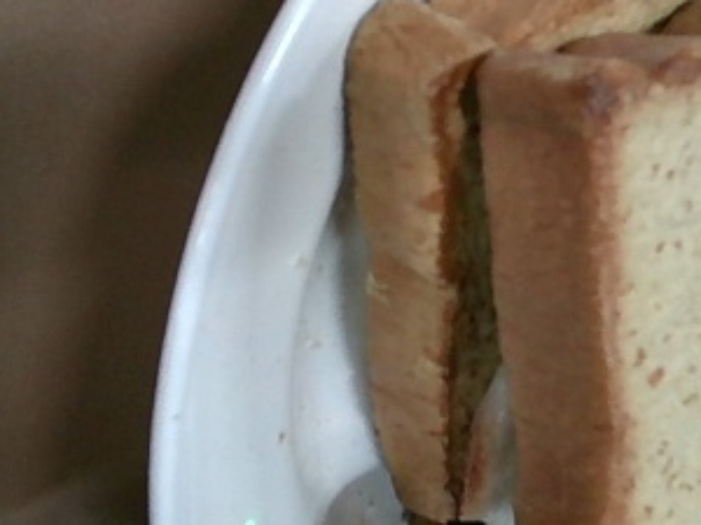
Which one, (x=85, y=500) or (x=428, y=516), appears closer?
(x=85, y=500)

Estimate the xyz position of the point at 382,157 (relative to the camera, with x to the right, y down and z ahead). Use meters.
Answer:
(0.005, -0.015, 0.126)

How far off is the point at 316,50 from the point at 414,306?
4.3cm

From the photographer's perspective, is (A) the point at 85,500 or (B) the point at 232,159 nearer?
(B) the point at 232,159

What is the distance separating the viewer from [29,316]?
0.426 feet

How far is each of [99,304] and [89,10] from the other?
4.3 cm

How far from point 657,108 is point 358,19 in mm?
42

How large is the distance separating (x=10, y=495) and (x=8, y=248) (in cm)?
3.8

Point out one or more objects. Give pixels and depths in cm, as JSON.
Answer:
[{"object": "plate", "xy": [262, 432], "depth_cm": 13.6}]

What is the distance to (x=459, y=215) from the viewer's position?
5.06 inches

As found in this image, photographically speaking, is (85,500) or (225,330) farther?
(85,500)

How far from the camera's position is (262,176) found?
116 millimetres

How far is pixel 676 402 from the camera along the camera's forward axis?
14.8 cm

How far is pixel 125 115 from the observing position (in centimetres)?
13.0

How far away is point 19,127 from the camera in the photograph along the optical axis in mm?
121

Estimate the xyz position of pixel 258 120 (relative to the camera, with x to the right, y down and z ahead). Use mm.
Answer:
(-11, -17, 111)

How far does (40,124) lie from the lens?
0.403 feet

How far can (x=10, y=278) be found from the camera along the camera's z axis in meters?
0.127
